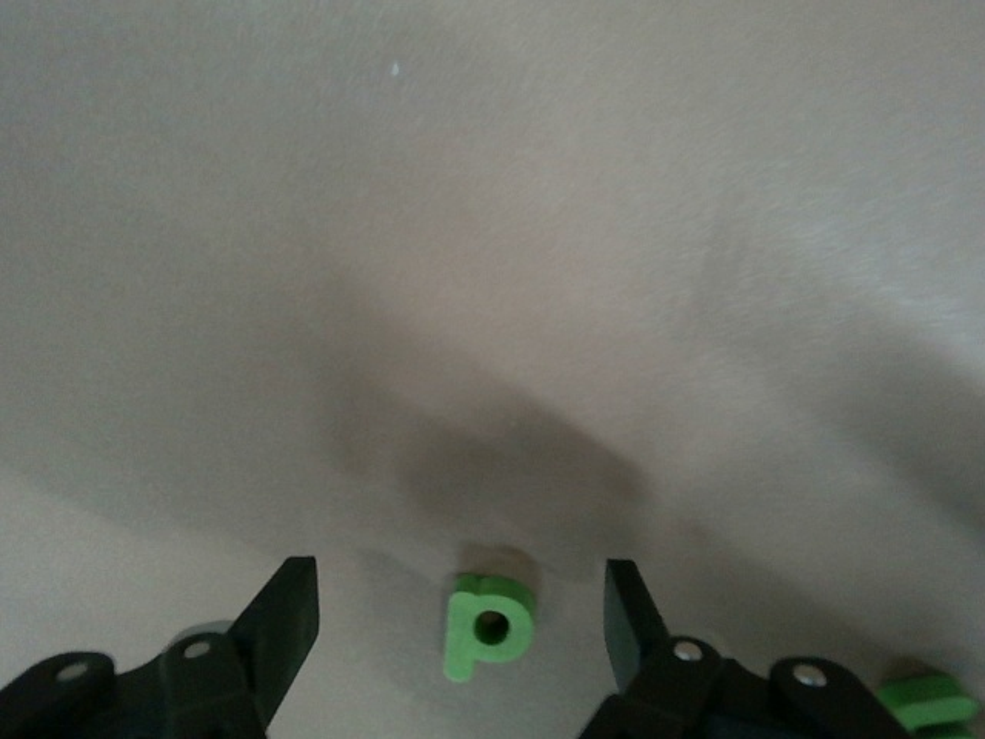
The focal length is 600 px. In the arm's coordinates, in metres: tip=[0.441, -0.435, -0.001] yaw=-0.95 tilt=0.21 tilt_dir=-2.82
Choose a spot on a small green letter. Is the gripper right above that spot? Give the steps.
Small green letter: pixel (490, 608)
Spot straight below the gripper: (459, 601)
Offset right in the picture ≈ 0.008 m
Offset up in the picture ≈ 0.001 m
Picture right, in the arm's axes = (cos(yaw), sin(yaw)) = (cos(-0.95), sin(-0.95)) = (0.582, -0.813)
Picture up, in the arm's axes = (-sin(yaw), cos(yaw)) = (0.813, 0.582)
Move = offset right × picture right + offset up × picture up = 0.008 × (0.582, -0.813) + 0.001 × (0.813, 0.582) = (0.005, -0.006) m
Target = tip + move = (0.441, -0.435) + (0.005, -0.006) = (0.446, -0.441) m
Length of the move = √(0.005² + (-0.006)²) = 0.008 m
Lined up (within 0.02 m)? 0.008 < 0.02, so yes
